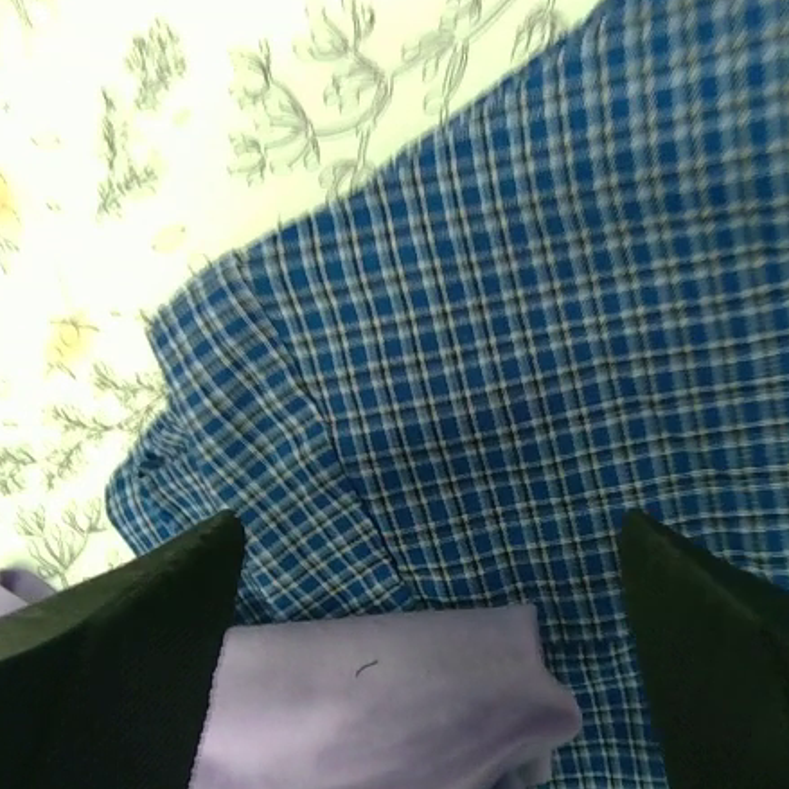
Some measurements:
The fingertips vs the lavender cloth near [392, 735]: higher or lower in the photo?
higher
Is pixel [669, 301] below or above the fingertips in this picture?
above
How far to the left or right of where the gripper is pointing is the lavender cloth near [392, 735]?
left: 0.9 centimetres
